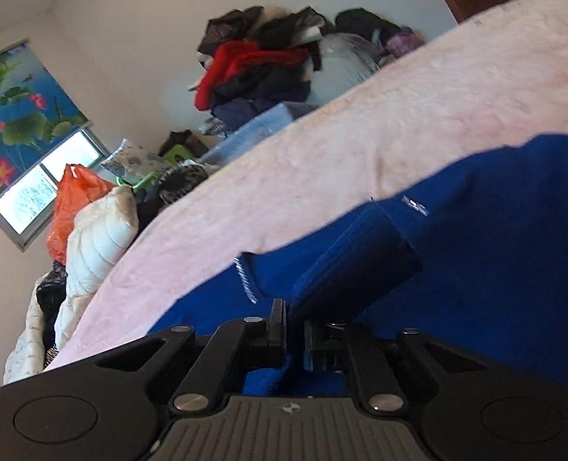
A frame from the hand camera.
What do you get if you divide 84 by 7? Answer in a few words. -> It equals 12.
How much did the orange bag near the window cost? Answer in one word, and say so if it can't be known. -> Unknown
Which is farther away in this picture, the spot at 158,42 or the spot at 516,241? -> spot at 158,42
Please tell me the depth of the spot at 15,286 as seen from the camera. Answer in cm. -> 161
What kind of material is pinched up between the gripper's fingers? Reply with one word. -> Fabric
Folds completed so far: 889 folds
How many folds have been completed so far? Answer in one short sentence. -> So far, 889 folds have been completed.
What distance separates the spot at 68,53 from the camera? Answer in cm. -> 233
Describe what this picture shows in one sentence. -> A black gripper is pinching a dark blue cloth on a pale pink surface, with piled clothes, an orange bag and a window in the tilted background.
